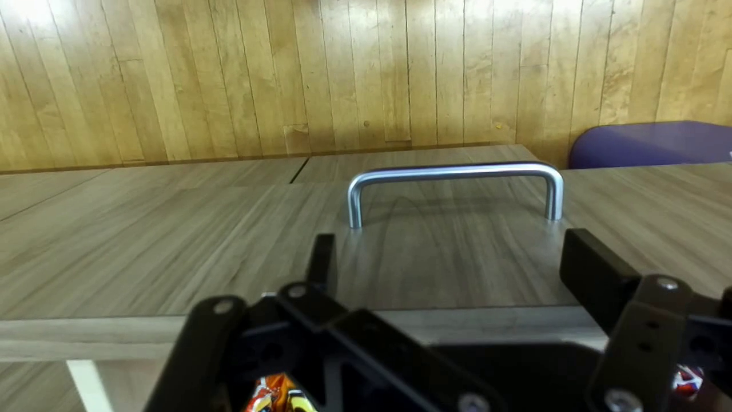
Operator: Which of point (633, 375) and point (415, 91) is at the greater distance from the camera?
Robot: point (415, 91)
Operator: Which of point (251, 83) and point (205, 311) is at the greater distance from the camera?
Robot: point (251, 83)
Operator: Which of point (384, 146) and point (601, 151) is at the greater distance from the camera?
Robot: point (384, 146)
